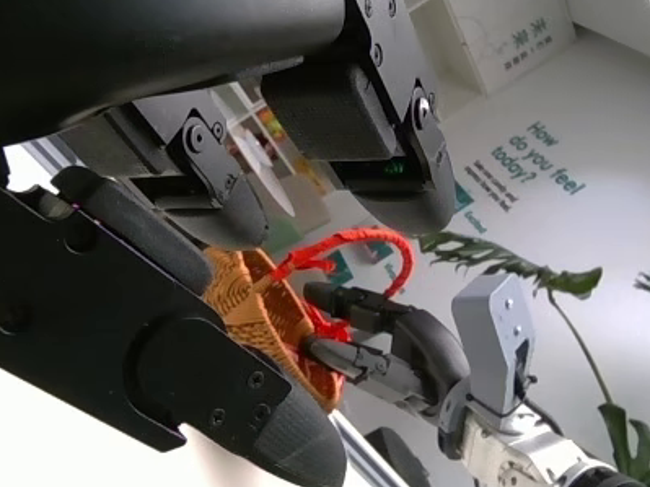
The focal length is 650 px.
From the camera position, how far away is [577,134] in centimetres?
356.8

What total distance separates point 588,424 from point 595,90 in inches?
80.26

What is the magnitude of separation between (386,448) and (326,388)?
6.200 ft

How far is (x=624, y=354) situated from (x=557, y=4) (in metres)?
2.37

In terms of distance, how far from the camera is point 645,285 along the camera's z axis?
2.10 metres

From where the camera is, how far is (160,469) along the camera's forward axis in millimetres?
438

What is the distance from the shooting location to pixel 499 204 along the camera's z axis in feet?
11.64

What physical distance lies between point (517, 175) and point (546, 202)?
29.9 centimetres

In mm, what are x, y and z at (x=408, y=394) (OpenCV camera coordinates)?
(66, 120, 518)

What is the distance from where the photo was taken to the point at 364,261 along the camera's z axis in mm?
3779

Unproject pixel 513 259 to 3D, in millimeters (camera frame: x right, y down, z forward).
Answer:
(612, 52, 2081)

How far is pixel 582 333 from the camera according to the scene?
2842mm

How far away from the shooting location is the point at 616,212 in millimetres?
3121

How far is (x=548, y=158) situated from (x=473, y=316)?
3389mm

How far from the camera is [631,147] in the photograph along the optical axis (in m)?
3.31

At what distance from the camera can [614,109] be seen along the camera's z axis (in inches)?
139.04

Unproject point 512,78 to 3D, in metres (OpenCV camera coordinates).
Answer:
(1.238, -1.089, 4.187)

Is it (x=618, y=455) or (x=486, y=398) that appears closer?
(x=486, y=398)

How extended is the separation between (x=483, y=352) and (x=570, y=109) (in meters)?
3.65

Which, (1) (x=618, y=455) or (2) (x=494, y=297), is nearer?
(2) (x=494, y=297)
